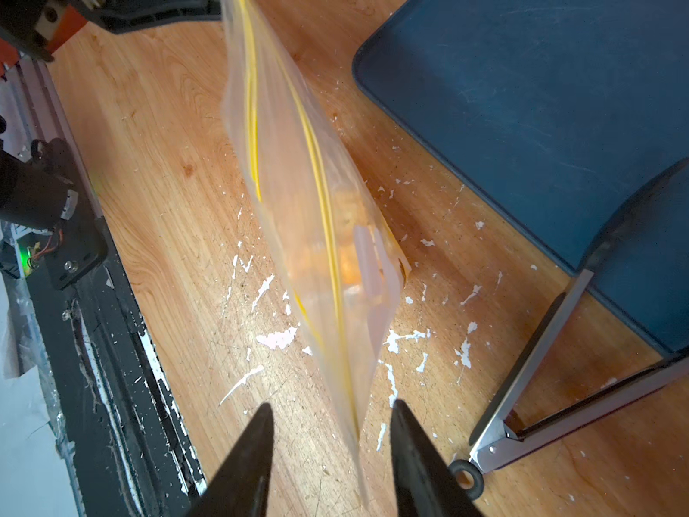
> depth of pixel (597,461)
(in cm)
20.4
> How far would I have to move to get from pixel (65,375) to pixel (547,238) in a straight line (cm)?
47.8
> the depth at pixel (673,96) (cm)?
24.0
> Please tell me the depth of pixel (68,452) as seen from the camera. (in cm)
27.5
> please estimate depth for pixel (65,375)
(in cm)
29.6
> What distance separates pixel (547,383) from the camera (cm)?
21.8
> how far is pixel (68,452) from pixel (597,461) in real life
(in cm)
44.8
> Camera distance of pixel (547,238) (cm)?
23.5
